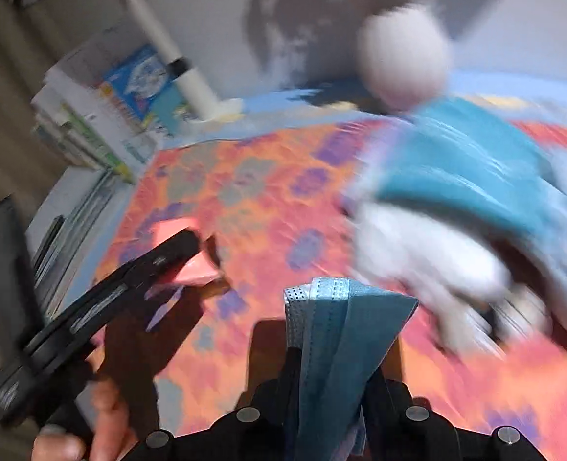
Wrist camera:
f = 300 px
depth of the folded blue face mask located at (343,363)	85 millimeters
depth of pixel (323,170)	274 millimeters
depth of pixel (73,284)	418 millimeters
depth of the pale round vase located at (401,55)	222 millimeters
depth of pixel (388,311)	88 millimeters
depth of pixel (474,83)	283 millimeters
